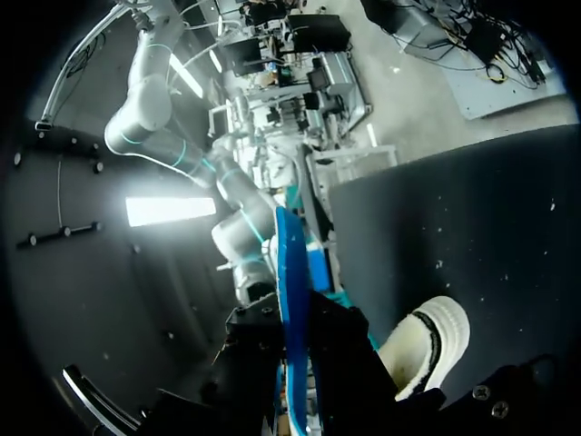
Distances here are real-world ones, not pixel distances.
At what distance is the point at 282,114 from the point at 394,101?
2743 mm

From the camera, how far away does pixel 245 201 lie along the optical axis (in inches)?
17.69

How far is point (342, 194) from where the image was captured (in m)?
0.508

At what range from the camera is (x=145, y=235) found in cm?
218.2

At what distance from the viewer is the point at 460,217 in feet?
0.393

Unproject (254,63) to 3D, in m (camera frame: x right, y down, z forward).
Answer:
(-0.428, -1.670, 1.457)

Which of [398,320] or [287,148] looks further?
[287,148]

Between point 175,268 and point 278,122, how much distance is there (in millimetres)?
3237

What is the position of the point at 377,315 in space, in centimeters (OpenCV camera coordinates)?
(18.5, 21.0, 37.0)

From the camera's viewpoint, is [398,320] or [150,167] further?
[150,167]

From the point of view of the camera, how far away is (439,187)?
14.2 cm

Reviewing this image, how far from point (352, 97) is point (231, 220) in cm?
177.6

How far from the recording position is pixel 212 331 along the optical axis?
3.334 metres

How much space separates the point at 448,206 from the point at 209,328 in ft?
14.082

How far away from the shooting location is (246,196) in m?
0.457

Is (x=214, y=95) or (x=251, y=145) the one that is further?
(x=214, y=95)

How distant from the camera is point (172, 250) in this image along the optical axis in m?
2.756

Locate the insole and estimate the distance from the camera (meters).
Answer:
(290, 291), 0.080 meters

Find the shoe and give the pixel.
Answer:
(427, 343)
